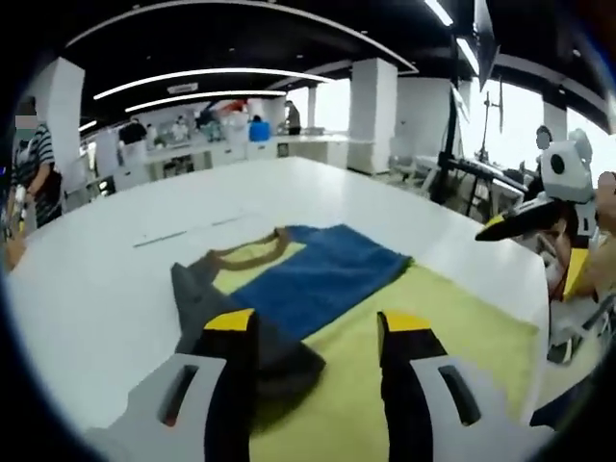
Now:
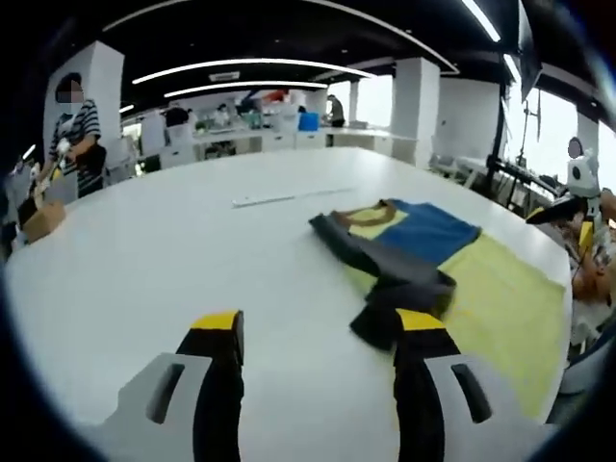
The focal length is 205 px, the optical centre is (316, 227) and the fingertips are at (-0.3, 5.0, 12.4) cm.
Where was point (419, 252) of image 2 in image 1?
[286, 314]
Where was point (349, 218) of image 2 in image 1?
[223, 260]
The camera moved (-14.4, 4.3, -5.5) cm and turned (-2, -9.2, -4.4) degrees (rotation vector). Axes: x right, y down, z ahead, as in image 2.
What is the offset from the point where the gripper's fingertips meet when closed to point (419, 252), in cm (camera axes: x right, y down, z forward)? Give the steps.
Match in image 1: (286, 314)
Lens distortion: too large to triangulate
Estimated depth ≈ 26.4 cm
Right of the camera ≈ 14.6 cm
Down from the camera ≈ 3.6 cm
Offset = (right, down, depth) - fingertips = (14.6, 3.6, 26.4) - (-0.3, 5.0, 12.4) = (14.9, -1.4, 14.0) cm
Would the fingertips close on that exact spot? no
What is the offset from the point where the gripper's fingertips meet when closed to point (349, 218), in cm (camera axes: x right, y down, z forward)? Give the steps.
Match in image 1: (223, 260)
Lens distortion: too large to triangulate
Estimated depth ≈ 33.8 cm
Right of the camera = (x - centre x) · depth / focal length = (349 - 316) · 33.8 / 205 = 5.4 cm
Down from the camera = (y - centre y) · depth / focal length = (218 - 227) · 33.8 / 205 = -1.5 cm
Offset = (right, down, depth) - fingertips = (5.4, -1.5, 33.8) - (-0.3, 5.0, 12.4) = (5.7, -6.5, 21.4) cm
Would the fingertips close on that exact spot? no
